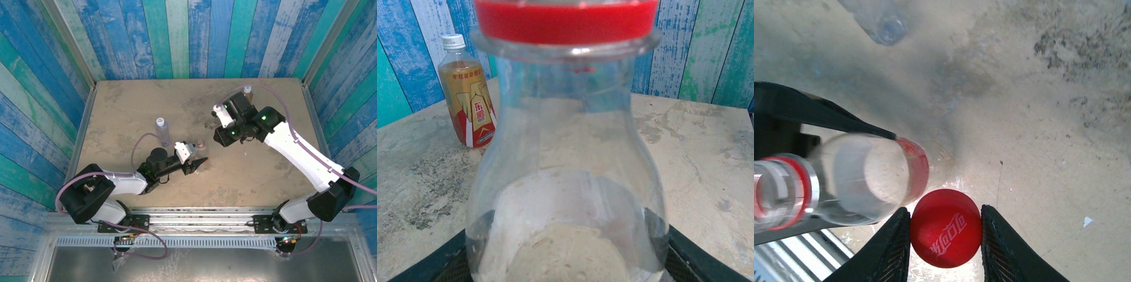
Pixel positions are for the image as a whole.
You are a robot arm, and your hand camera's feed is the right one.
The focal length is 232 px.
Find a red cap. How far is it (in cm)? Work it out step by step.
Location: (946, 228)
Opposite edges: (946, 188), (946, 268)
Span in pixels = 268 - 188 = 80 px
True span ~ 3.1 cm
Depth = focal length * true span / span in pixels = 232 * 3.1 / 80 = 9.0 cm
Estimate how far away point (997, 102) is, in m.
0.310
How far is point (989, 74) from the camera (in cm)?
31.4
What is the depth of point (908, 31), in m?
0.338
